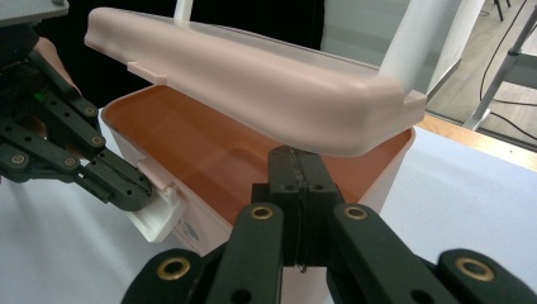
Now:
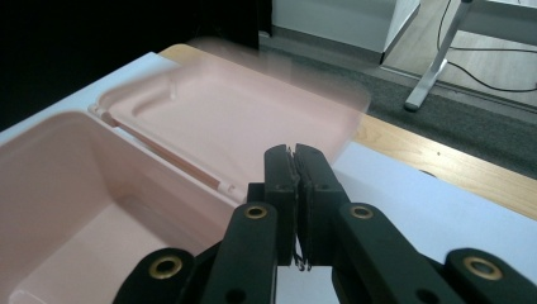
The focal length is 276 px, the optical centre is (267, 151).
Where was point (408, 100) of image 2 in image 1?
hidden
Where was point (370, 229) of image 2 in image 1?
on the gripper
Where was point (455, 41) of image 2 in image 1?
[498, 94]
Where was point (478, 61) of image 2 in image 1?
[523, 114]
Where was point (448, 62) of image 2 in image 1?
[491, 113]
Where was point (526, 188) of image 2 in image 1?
out of view
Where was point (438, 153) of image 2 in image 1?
[509, 151]
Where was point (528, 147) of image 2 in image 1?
out of view
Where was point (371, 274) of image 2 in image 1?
on the gripper
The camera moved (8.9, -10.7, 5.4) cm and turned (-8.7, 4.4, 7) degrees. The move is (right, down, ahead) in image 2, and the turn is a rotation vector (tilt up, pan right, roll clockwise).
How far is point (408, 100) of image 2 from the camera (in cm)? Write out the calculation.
Match in image 1: hidden, so can't triangulate
Depth by eye: about 131.9 cm
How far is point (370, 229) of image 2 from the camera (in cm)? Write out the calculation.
Match in image 1: it moves with the camera, so can't triangulate
Depth by eye: about 6.2 cm
